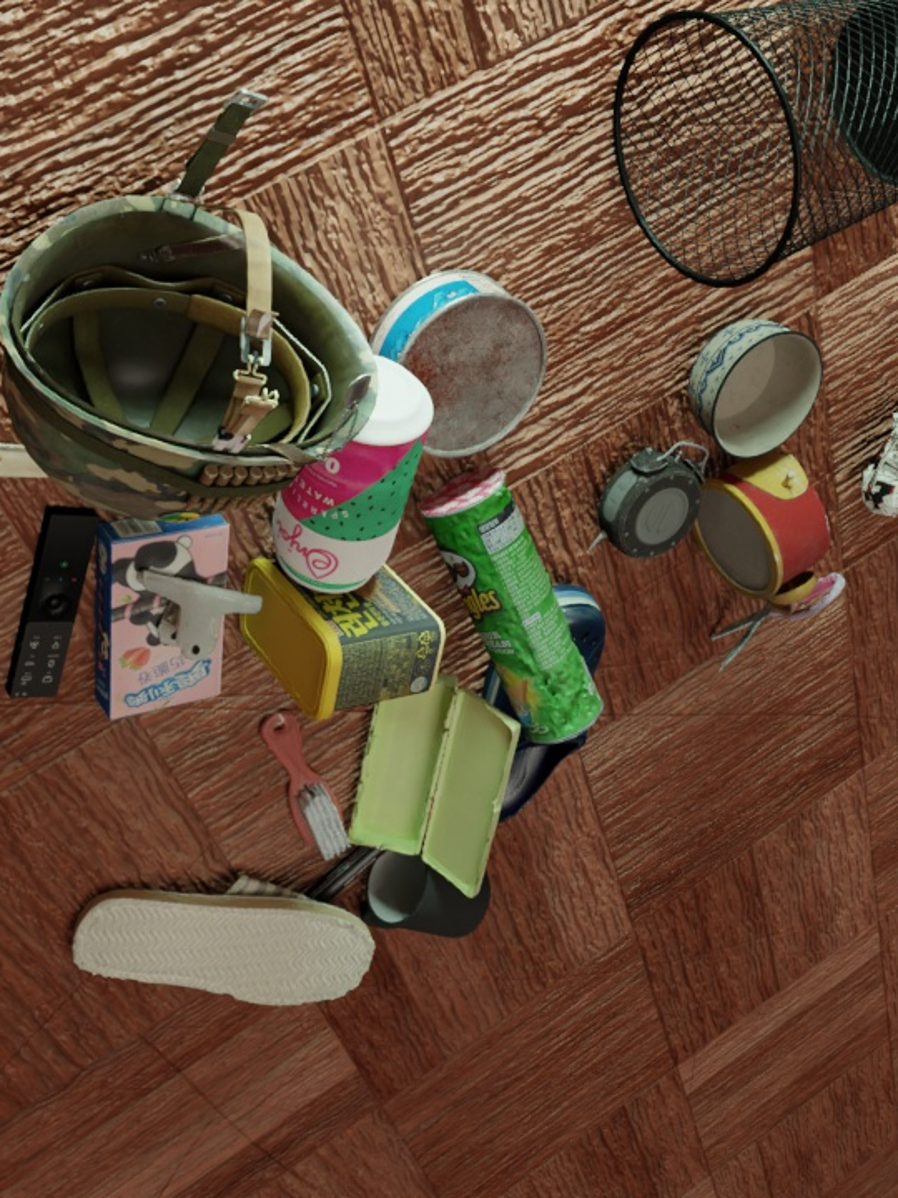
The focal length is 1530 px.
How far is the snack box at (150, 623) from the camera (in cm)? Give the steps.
Edge pixels: (161, 519), (161, 709)
Physical size: about 13.6 cm
Apparent size = 709 - 519 = 190 px
Distance from the camera = focal length * physical size / apparent size = 1530 * 13.6 / 190 = 109.5 cm
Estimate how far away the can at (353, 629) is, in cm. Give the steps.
Edge pixels: (240, 633), (445, 633)
Physical size: about 15.2 cm
Apparent size = 445 - 240 = 205 px
Distance from the camera = focal length * physical size / apparent size = 1530 * 15.2 / 205 = 113.4 cm
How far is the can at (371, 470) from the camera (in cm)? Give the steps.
Edge pixels: (429, 392), (293, 581)
Physical size: about 16.3 cm
Apparent size = sqrt((429 - 293)^2 + (581 - 392)^2) = 233 px
Distance from the camera = focal length * physical size / apparent size = 1530 * 16.3 / 233 = 107.0 cm
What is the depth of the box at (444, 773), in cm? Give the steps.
Edge pixels: (453, 679), (410, 855)
Physical size: about 15.5 cm
Apparent size = sqrt((453 - 410)^2 + (855 - 679)^2) = 181 px
Distance from the camera = focal length * physical size / apparent size = 1530 * 15.5 / 181 = 131.0 cm
